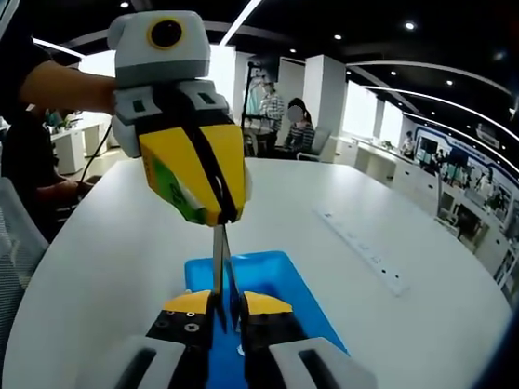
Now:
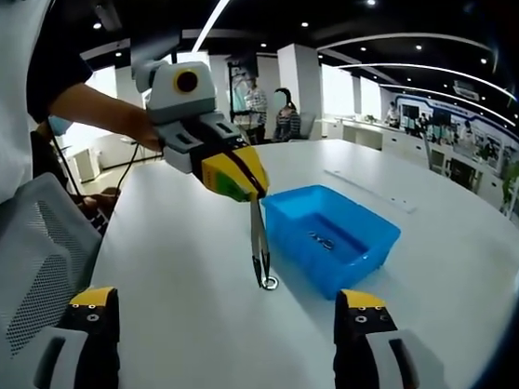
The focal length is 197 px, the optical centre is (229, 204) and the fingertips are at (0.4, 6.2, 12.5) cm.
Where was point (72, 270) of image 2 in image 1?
[20, 271]
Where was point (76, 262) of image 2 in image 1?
[22, 266]
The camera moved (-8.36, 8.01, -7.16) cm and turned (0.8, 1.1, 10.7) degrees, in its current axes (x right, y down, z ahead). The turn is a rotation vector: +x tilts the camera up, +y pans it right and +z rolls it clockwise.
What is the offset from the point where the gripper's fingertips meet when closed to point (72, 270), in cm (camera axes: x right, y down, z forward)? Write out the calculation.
In image 1: (20, 271)
Lens distortion: too large to triangulate
Depth by eye: about 20.7 cm
Right of the camera: about -22.9 cm
Down from the camera: about 9.6 cm
From the fingertips = (right, down, depth) - fingertips = (-22.9, 9.6, 20.7) - (0.4, 6.2, 12.5) = (-23.3, 3.4, 8.2) cm
If I closed now, would that point be between the fingertips? no
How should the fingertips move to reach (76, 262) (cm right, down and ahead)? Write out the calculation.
In image 1: (22, 266)
Lens distortion: too large to triangulate
Depth by eye: about 22.4 cm
Right of the camera: about -23.3 cm
Down from the camera: about 9.0 cm
From the fingertips = (right, down, depth) - fingertips = (-23.3, 9.0, 22.4) - (0.4, 6.2, 12.5) = (-23.7, 2.8, 9.9) cm
If I closed now, would that point be between the fingertips? no
